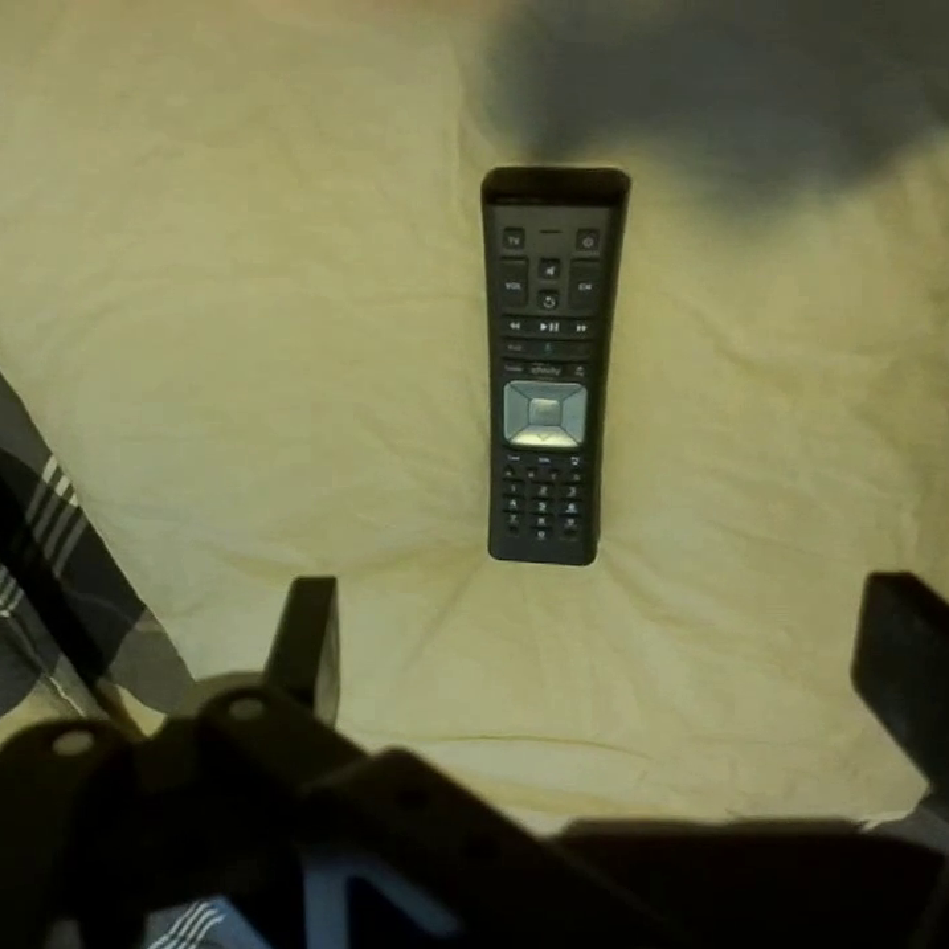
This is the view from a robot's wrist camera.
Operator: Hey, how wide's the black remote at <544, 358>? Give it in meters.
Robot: 0.044 m
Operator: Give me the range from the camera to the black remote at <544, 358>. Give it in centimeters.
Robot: 36.5 cm
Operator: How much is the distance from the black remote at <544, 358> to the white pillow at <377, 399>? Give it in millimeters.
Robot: 83 mm
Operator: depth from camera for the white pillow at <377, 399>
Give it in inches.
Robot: 16.4 in
